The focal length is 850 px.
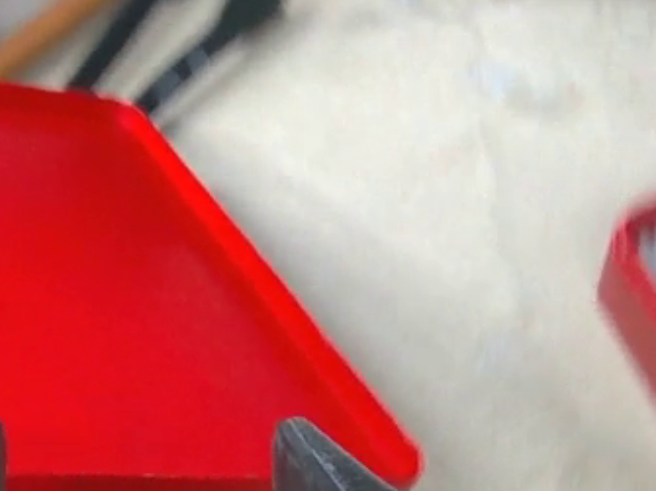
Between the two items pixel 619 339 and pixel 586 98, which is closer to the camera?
pixel 619 339

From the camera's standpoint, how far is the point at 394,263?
0.409m

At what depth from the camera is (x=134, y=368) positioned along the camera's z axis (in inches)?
8.59

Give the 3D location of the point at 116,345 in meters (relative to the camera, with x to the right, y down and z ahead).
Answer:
(-0.058, 0.027, 0.225)

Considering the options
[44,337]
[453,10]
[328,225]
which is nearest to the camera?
[44,337]

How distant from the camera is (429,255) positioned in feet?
1.340

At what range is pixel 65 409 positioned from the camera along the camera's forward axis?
0.189 metres

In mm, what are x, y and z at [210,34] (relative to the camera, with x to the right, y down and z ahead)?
(-62, -108, 450)

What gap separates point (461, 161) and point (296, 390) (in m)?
0.205

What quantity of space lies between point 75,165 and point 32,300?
111 mm

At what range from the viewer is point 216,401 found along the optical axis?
224 mm

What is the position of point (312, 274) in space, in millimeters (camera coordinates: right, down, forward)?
(-9, 14, 412)

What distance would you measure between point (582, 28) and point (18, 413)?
35.0 centimetres

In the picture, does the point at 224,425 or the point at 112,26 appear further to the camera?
the point at 112,26

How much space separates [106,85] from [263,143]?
10.5 centimetres

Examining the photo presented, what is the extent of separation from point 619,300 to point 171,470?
0.738 ft

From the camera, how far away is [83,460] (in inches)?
6.85

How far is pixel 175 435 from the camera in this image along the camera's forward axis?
7.89 inches

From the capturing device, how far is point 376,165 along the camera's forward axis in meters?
0.432

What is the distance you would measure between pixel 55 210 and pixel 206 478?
0.436 feet

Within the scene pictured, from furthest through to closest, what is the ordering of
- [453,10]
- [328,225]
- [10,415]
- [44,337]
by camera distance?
[453,10] → [328,225] → [44,337] → [10,415]

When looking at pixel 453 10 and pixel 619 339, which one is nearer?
pixel 619 339

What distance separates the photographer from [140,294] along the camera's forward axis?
0.257 m
